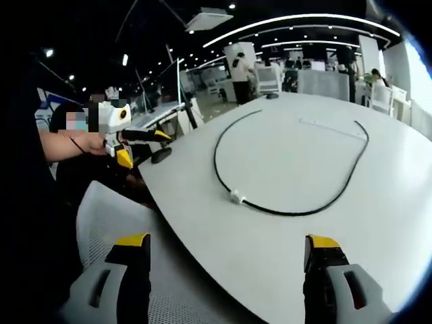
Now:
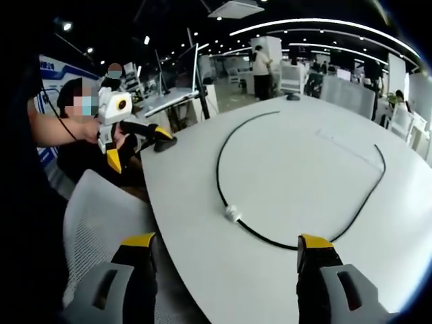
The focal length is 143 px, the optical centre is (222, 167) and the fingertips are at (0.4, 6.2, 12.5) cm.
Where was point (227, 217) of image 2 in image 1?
[232, 200]
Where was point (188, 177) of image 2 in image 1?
[189, 177]
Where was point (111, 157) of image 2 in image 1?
[122, 156]
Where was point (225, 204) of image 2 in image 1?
[228, 190]
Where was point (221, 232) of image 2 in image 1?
[230, 214]
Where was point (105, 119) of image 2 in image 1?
[110, 127]
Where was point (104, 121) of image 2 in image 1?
[109, 129]
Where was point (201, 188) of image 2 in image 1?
[203, 183]
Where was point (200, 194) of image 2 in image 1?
[203, 188]
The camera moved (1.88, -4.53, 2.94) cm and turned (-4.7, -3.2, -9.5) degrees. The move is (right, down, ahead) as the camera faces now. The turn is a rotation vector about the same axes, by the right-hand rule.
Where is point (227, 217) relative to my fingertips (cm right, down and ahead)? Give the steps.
In image 1: (232, 200)
Lens distortion: small
Without the rotation = (232, 200) rotated by (4.7, 3.2, 9.5) degrees = (235, 190)
Disparity in y = 190 - 217 = -27 px
Pixels from centre = 190 - 167 = 23 px
Depth = (focal length × move down - pixels from centre × move ahead) / disparity = (143 × (-4.53) - 23 × 2.94) / (-27) = (-647.79 - 67.62) / (-27) = -715.41 / (-27) = 26.5 cm
Right of the camera ≈ 0.9 cm
Down from the camera ≈ 9.5 cm
Offset = (right, down, depth) - fingertips = (0.9, 9.5, 26.5) - (0.4, 6.2, 12.5) = (0.5, 3.3, 14.0) cm
If I closed now, would that point be between the fingertips? no
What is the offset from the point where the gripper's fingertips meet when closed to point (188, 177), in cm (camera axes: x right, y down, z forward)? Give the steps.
In image 1: (189, 177)
Lens distortion: small
Without the rotation = (189, 177) rotated by (4.7, 3.2, 9.5) degrees = (197, 160)
Disparity in y = 160 - 177 = -17 px
Pixels from centre = 160 - 167 = -7 px
Depth = (focal length × move down - pixels from centre × move ahead) / disparity = (143 × (-4.53) - (-7) × 2.94) / (-17) = (-647.79 - (-20.58)) / (-17) = -627.21 / (-17) = 36.9 cm
Right of the camera ≈ -8.9 cm
Down from the camera ≈ 2.7 cm
Offset = (right, down, depth) - fingertips = (-8.9, 2.7, 36.9) - (0.4, 6.2, 12.5) = (-9.3, -3.5, 24.4) cm
If I closed now, would that point be between the fingertips? no
